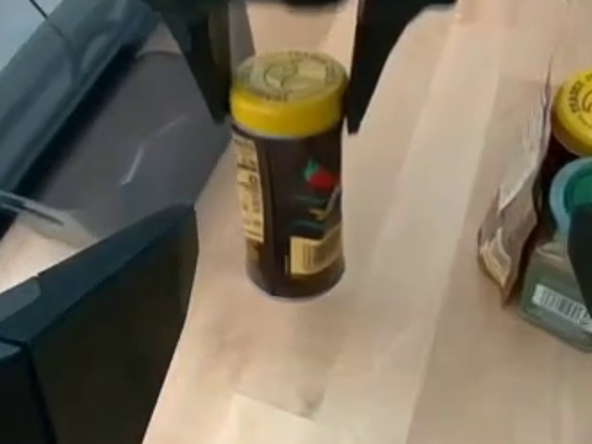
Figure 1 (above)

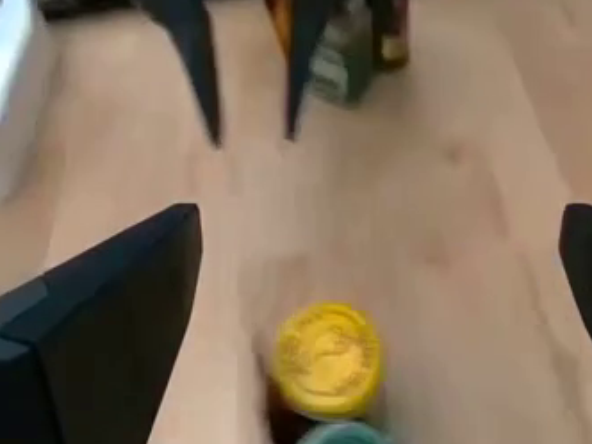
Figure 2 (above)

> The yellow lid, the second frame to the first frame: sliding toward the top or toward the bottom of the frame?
Toward the top.
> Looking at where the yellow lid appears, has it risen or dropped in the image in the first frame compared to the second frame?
Risen.
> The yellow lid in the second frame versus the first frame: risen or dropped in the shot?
Dropped.
